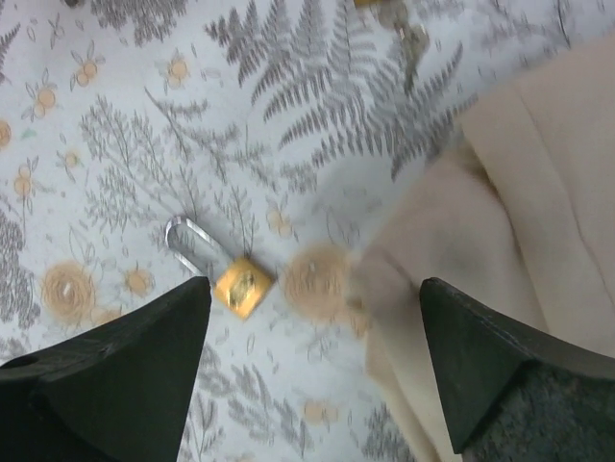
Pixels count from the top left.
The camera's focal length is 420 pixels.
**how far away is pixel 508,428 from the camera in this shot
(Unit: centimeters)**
approximately 8.0 cm

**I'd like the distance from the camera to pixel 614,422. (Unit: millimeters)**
approximately 52 mm

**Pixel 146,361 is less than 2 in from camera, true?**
nope

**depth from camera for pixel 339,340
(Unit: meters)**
approximately 0.242 m

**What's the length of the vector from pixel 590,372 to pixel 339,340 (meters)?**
approximately 0.184 m

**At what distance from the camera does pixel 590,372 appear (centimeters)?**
approximately 6.5 cm

